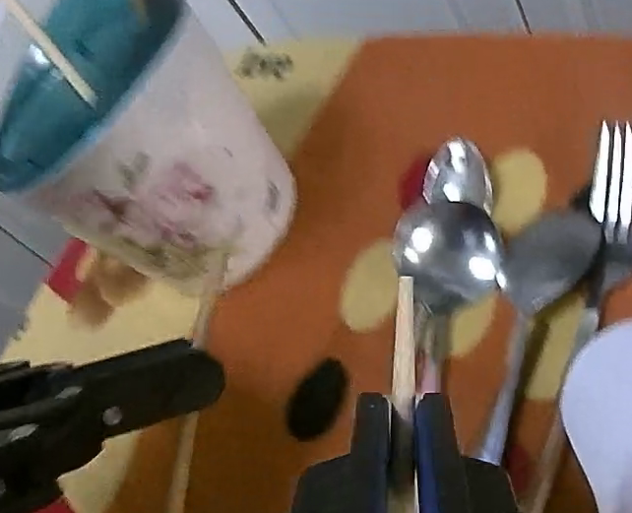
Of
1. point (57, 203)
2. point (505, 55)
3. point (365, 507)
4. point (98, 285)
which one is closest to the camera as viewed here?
point (365, 507)

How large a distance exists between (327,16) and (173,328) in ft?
2.043

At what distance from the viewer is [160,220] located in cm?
25.2

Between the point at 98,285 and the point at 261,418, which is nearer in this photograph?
the point at 261,418

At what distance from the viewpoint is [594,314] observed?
188 mm

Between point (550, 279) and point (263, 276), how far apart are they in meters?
0.142

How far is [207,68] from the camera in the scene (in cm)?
24.4

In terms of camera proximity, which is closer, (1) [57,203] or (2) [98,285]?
(1) [57,203]

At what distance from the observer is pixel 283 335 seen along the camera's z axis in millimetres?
265

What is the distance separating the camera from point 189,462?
254 millimetres

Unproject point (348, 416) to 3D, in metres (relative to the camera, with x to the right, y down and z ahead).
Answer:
(0.012, 0.061, 0.226)

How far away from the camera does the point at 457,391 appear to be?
0.206 m

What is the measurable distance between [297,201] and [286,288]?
0.168 feet

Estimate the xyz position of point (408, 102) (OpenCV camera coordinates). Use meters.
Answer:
(0.047, -0.080, 0.305)

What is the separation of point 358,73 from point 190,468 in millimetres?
232

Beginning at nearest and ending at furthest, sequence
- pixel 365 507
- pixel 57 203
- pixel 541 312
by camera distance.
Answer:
pixel 365 507
pixel 541 312
pixel 57 203

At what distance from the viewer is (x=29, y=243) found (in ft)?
2.387

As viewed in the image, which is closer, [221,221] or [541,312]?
[541,312]

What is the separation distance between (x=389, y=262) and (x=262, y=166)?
0.076m

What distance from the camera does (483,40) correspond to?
30.1cm

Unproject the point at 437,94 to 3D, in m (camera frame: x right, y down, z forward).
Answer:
(0.061, -0.083, 0.298)

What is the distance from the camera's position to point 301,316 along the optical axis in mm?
265
